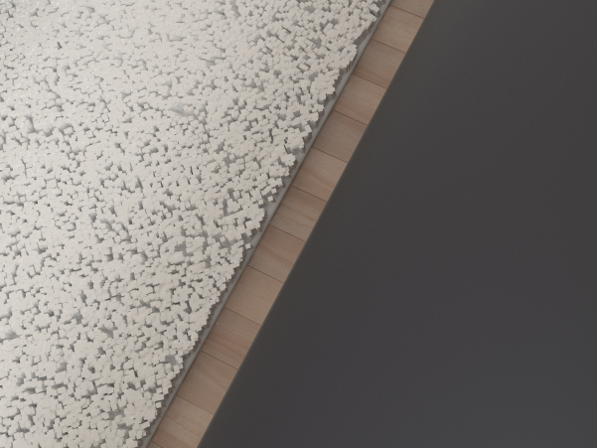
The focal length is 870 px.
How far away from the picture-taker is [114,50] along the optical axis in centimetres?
177

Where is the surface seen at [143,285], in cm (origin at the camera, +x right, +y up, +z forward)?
(-28, -11, 162)

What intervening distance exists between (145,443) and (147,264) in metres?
0.31

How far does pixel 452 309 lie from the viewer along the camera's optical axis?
1083 mm

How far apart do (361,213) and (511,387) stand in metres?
0.29

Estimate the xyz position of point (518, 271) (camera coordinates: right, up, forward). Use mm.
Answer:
(275, -60, 1084)

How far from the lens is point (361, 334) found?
1.09 metres

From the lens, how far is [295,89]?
1680 millimetres

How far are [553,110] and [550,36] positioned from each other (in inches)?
4.4

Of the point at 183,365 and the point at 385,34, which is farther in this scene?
the point at 385,34

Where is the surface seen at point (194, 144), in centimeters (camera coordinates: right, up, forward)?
(-20, 15, 168)

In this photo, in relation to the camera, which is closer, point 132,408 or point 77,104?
point 132,408

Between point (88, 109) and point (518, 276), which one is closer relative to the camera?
point (518, 276)

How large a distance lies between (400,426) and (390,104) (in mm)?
422

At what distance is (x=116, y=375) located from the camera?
1.58 m

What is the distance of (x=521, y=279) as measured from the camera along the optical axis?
108 centimetres

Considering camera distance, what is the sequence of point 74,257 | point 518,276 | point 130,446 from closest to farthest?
1. point 518,276
2. point 130,446
3. point 74,257

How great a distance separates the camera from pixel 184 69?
1.73m

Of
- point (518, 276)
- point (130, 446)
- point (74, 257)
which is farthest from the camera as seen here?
point (74, 257)

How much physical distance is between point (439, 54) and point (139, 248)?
72cm

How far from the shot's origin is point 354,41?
169cm

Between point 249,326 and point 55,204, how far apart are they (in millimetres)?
435

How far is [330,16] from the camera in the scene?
1712mm
